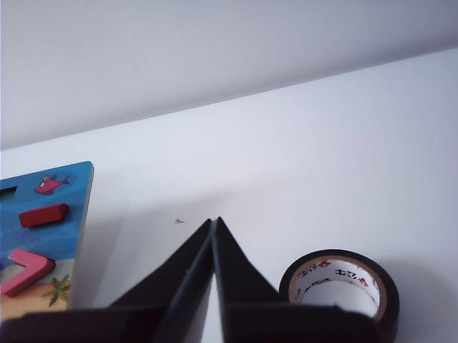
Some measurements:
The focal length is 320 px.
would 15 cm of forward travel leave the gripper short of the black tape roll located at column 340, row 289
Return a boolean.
false

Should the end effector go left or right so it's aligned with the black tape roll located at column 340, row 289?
right

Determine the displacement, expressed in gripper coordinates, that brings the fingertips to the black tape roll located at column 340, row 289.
7.7 cm to the right, then 9.6 cm down, then 8.0 cm forward

